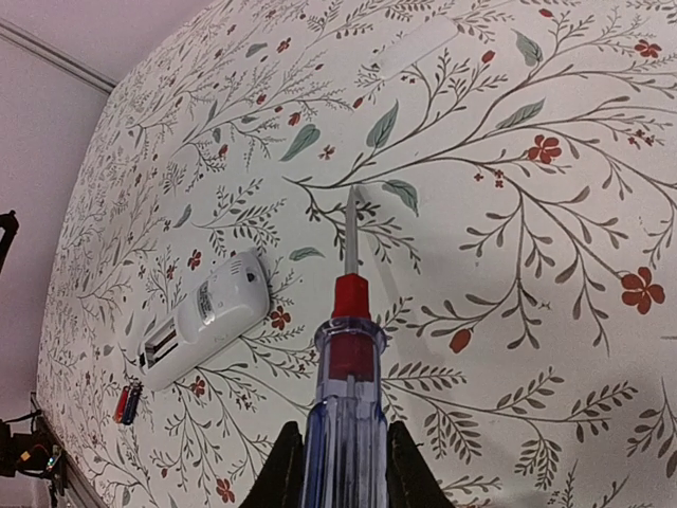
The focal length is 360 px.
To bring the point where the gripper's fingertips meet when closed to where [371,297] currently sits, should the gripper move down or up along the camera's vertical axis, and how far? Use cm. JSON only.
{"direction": "up", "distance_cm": 3.1}

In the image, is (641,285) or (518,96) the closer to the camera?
(641,285)

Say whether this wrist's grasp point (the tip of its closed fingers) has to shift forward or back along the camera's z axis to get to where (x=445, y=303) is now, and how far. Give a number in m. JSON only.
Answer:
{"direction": "forward", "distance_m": 0.058}

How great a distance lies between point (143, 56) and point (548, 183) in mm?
789

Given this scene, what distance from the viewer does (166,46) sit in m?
0.51

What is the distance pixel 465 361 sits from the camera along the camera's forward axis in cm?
13.9

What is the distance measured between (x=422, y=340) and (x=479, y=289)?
3.3 centimetres

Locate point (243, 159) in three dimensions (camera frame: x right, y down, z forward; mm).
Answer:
(-73, -70, 261)

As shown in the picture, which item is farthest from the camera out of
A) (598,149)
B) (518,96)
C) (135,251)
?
(135,251)

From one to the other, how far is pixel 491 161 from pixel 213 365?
0.20 meters

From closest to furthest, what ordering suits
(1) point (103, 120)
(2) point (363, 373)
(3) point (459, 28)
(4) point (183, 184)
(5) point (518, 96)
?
(2) point (363, 373), (5) point (518, 96), (3) point (459, 28), (4) point (183, 184), (1) point (103, 120)

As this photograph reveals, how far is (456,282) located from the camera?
5.94 inches

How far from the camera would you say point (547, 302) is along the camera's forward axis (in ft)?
0.42

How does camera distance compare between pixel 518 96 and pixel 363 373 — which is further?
pixel 518 96

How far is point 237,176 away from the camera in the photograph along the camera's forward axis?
259mm

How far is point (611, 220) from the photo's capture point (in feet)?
0.39

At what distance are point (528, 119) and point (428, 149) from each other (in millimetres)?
53

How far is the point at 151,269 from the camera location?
0.981 ft

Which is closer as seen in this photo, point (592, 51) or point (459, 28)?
point (592, 51)

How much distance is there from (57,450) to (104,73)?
787 mm

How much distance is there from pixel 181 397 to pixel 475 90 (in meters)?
0.28

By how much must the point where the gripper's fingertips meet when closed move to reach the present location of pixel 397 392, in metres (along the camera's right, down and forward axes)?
(0.024, 0.010, 0.058)

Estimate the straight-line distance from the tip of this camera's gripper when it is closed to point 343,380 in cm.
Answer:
1.7

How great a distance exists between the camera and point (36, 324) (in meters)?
0.56

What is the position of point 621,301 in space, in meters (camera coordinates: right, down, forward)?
(0.109, 0.019, 0.110)

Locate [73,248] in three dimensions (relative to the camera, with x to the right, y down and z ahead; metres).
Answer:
(-0.447, -0.007, 0.492)

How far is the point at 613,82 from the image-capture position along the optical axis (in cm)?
12.7
